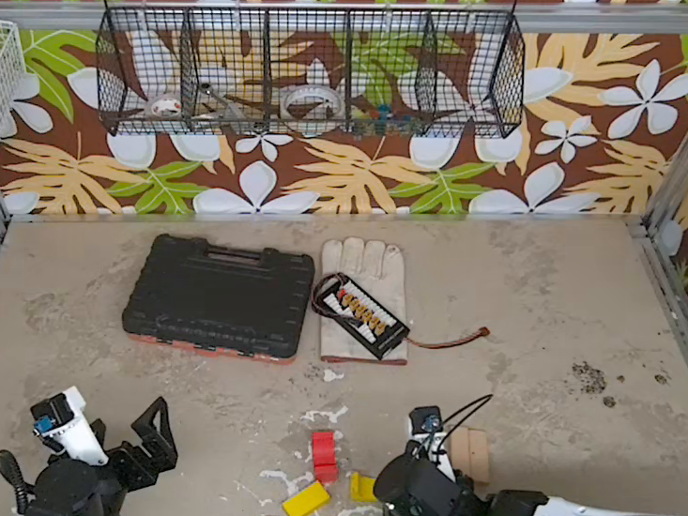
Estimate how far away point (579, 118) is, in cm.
110.3
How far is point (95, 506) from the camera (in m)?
0.656
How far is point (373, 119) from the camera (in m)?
0.980
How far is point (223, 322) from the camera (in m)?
1.015
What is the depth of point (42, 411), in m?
0.722
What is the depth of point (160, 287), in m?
1.070
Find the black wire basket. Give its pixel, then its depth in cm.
(389, 59), 98.5 cm
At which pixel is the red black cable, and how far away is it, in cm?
(484, 332), 106.7 cm
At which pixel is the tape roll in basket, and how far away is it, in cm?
(307, 100), 100.1 cm
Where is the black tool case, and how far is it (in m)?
(256, 302), 1.062 m
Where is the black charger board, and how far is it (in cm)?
(340, 298), 106.8 cm
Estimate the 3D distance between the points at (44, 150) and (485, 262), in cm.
76.3
